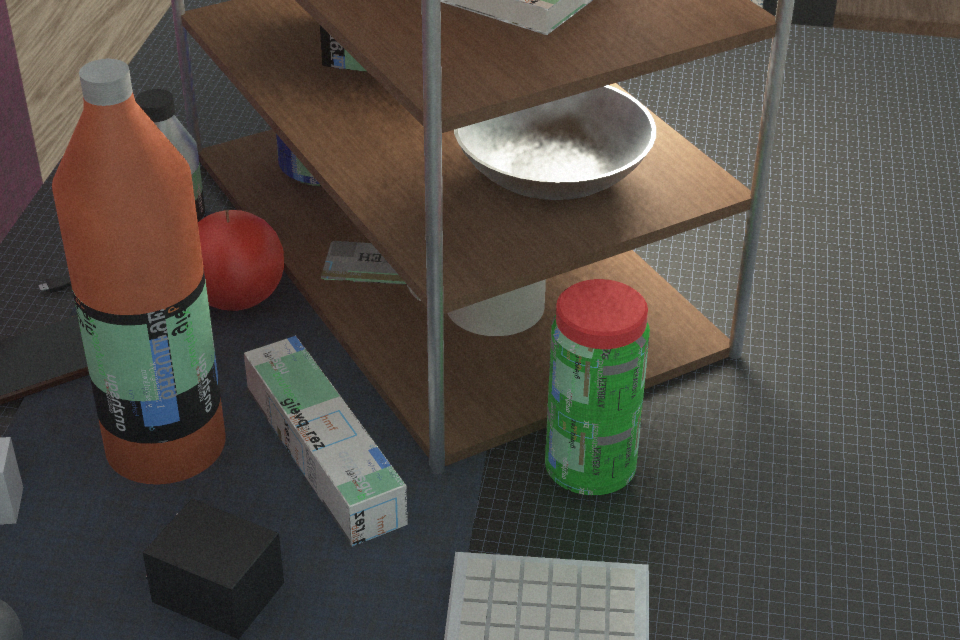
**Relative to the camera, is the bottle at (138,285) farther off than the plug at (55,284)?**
Nope.

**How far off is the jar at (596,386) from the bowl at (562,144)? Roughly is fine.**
0.2 m.

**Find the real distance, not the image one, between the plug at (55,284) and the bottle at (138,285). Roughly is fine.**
0.3 m.

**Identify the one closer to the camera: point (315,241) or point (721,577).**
Point (721,577).

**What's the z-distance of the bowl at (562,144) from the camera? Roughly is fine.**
1.2 m.

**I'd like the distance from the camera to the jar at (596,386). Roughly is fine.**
1.0 m.

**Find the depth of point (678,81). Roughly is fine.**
1.6 m.

